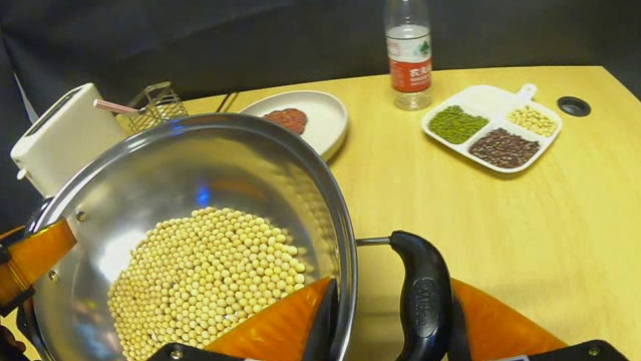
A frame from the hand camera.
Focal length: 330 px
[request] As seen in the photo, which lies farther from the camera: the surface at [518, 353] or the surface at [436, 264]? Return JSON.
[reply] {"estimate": "surface at [436, 264]"}
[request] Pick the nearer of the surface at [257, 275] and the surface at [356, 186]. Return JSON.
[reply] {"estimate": "surface at [257, 275]"}
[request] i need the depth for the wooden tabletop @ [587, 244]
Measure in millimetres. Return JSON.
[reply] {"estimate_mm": 217}
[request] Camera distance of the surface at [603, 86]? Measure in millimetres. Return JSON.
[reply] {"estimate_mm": 353}
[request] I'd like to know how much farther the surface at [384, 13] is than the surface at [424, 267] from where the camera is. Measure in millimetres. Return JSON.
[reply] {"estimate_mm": 237}
